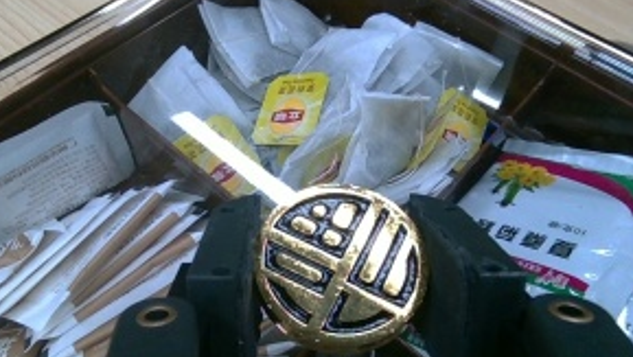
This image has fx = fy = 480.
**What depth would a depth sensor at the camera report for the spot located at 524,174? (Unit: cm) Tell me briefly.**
Maybe 18.8 cm.

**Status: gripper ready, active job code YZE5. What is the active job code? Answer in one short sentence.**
The active job code is YZE5.

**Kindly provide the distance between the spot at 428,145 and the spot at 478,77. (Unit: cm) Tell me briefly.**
Estimated: 4.1 cm.

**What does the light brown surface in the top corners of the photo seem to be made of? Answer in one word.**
Wood

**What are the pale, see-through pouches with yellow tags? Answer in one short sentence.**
They are tea bags.

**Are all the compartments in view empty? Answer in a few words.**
No, they hold things.

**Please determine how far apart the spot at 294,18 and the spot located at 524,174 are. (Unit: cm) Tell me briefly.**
Around 11.7 cm, point to point.

